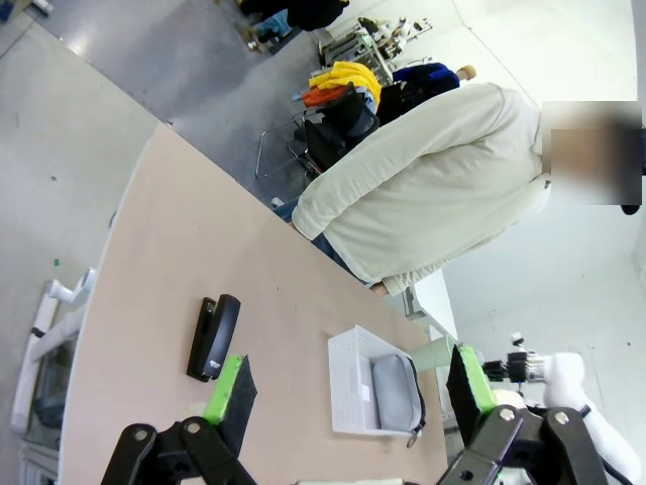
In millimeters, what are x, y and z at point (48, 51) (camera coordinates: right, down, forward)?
(-1327, -993, 1134)

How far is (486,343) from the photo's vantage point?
376.1 cm

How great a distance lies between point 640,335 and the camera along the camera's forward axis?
2556 mm

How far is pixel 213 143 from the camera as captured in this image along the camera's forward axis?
81.63 inches

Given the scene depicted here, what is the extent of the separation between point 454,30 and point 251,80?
9.596 feet

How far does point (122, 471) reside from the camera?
0.239 feet

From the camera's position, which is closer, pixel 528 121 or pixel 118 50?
pixel 528 121

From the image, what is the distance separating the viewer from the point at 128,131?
4.895 ft

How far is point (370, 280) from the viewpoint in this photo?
3.386ft

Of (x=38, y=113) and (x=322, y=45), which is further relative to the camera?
(x=322, y=45)

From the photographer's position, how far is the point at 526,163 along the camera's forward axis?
786 mm

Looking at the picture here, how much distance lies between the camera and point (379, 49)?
3944 mm

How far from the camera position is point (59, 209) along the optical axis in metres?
1.080

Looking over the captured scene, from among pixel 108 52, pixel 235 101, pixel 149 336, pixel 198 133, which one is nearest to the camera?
pixel 149 336

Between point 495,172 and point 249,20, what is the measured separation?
3612 mm

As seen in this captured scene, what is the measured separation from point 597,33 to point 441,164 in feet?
12.279

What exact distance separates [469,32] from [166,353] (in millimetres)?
4848

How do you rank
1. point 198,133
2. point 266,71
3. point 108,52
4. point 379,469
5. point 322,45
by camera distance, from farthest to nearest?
point 322,45 → point 266,71 → point 198,133 → point 108,52 → point 379,469

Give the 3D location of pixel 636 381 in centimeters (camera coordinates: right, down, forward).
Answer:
(283.5, 110.7, 239.8)

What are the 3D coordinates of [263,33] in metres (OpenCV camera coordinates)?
(-0.646, -2.211, 3.032)

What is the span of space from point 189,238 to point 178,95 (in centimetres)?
184.1

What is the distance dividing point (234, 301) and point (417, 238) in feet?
1.836

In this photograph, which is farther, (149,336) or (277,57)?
(277,57)
